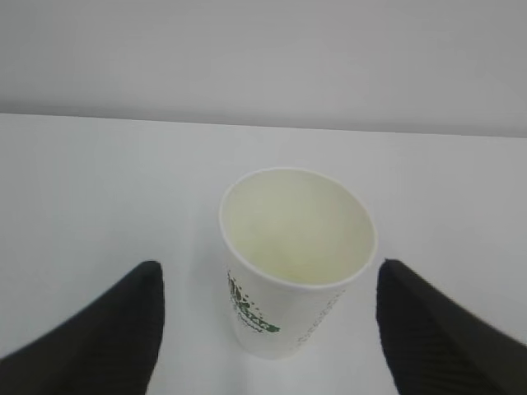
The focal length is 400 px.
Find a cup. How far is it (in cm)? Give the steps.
Position in the image: (299, 234)
Opposite edges: (290, 168), (312, 333)
Apparent span = sqrt((312 - 290)^2 + (333 - 168)^2) = 166 px
Real span ≈ 10.3 cm
Depth = focal length * real span / apparent span = 400 * 10.3 / 166 = 24.8 cm
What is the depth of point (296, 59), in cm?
43.7
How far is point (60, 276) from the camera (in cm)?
31.0
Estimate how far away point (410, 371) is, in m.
0.094
